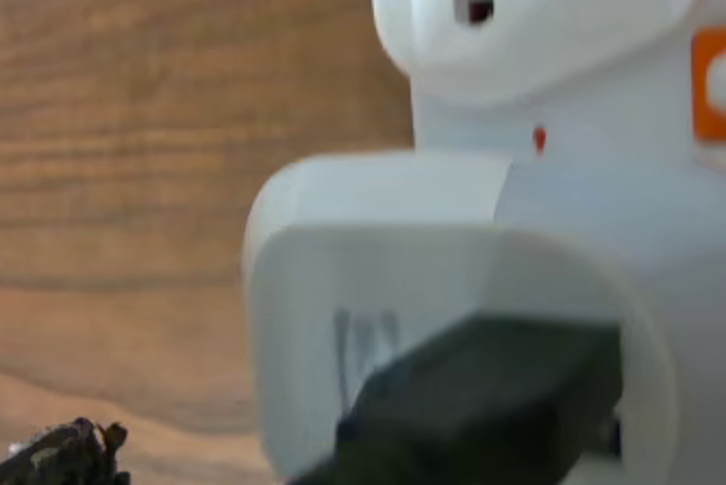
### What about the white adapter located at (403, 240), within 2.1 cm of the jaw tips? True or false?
false

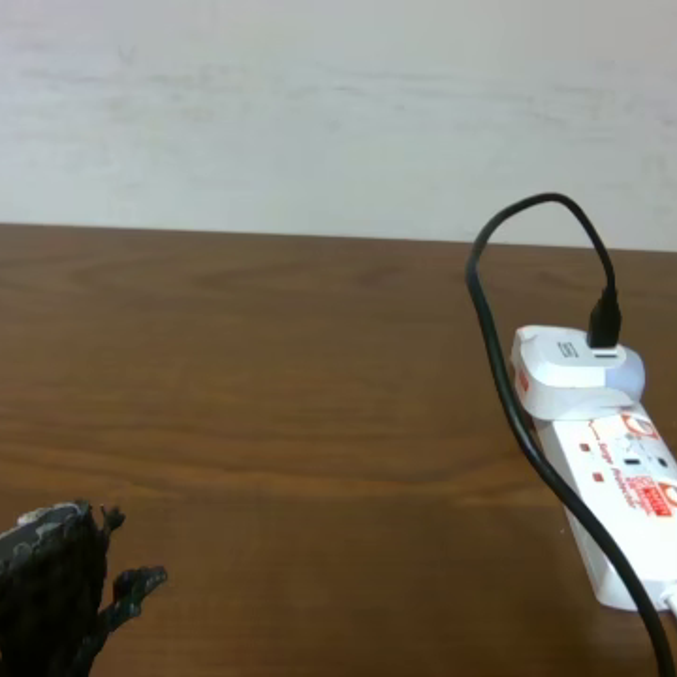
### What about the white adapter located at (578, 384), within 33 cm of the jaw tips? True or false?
true

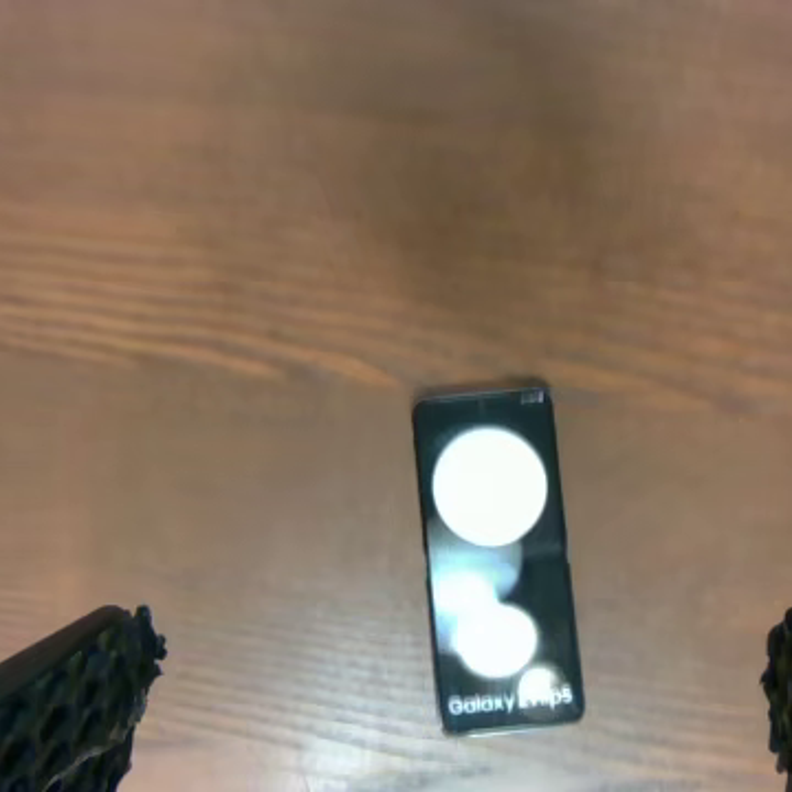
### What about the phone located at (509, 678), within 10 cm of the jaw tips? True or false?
false

